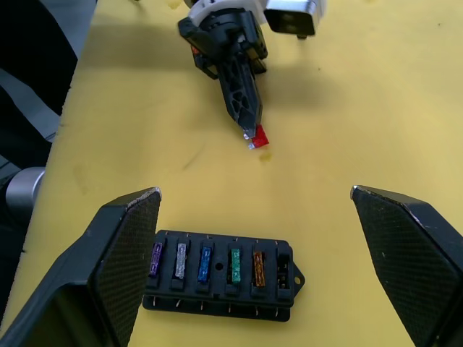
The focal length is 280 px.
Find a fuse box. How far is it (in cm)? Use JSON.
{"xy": [214, 275], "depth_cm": 18.1}
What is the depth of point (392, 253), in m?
0.079
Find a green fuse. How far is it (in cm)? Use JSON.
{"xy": [235, 252], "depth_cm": 18.6}
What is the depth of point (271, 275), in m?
0.184
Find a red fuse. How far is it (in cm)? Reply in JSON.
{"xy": [259, 140], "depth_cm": 24.8}
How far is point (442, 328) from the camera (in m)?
0.061
